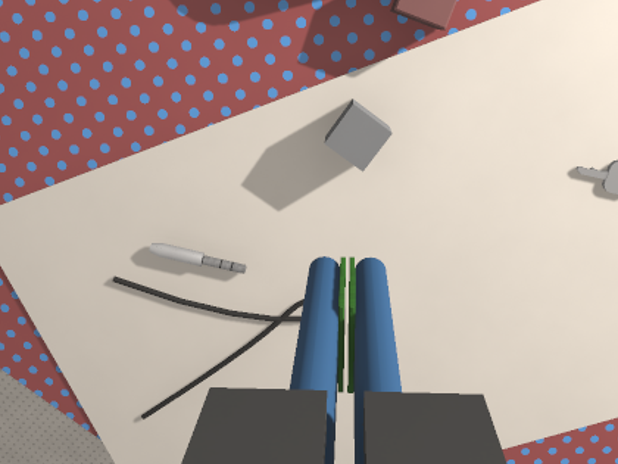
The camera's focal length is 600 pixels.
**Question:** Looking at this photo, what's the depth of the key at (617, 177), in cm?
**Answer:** 37.5cm

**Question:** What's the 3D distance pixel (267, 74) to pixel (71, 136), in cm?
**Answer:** 13.5cm

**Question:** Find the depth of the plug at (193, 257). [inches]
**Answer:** 15.9in

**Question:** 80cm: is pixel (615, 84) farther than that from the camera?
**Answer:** No

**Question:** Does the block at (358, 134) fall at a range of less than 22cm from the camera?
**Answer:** No

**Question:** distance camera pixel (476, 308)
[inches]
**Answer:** 16.3in

